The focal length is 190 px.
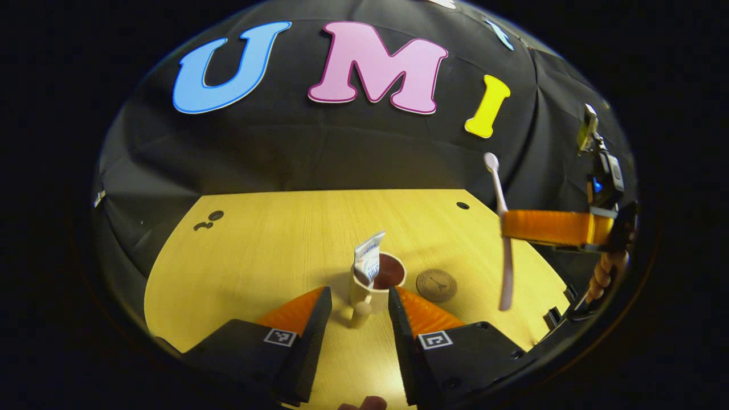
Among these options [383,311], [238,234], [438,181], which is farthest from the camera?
[438,181]

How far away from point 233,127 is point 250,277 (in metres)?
0.415

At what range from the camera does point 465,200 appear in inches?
25.78

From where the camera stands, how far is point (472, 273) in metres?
0.342

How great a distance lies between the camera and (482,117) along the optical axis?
0.435 m

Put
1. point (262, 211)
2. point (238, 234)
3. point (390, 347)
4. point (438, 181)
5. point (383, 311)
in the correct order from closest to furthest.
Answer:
point (390, 347), point (383, 311), point (238, 234), point (262, 211), point (438, 181)

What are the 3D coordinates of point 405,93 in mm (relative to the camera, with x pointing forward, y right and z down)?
(367, 108, -342)

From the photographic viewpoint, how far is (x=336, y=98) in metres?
0.356

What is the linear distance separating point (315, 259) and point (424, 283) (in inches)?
8.79

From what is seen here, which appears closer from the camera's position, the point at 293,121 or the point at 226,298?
the point at 226,298

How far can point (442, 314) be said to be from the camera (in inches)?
3.66

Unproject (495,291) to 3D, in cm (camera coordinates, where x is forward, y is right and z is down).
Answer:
(29.4, 29.7, 20.5)

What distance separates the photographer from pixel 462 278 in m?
0.330

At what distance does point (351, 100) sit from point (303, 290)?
47.7 centimetres

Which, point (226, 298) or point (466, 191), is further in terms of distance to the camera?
point (466, 191)

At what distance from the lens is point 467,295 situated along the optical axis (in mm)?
291

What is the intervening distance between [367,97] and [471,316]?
592 millimetres

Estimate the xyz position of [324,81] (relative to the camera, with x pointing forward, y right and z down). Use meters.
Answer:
(0.314, -0.090, -0.343)

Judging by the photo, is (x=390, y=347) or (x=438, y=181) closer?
(x=390, y=347)

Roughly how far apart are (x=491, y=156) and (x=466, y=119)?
46.6 centimetres

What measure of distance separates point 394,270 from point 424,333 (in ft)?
0.570

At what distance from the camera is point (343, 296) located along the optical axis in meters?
0.281

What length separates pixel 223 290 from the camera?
9.13 inches
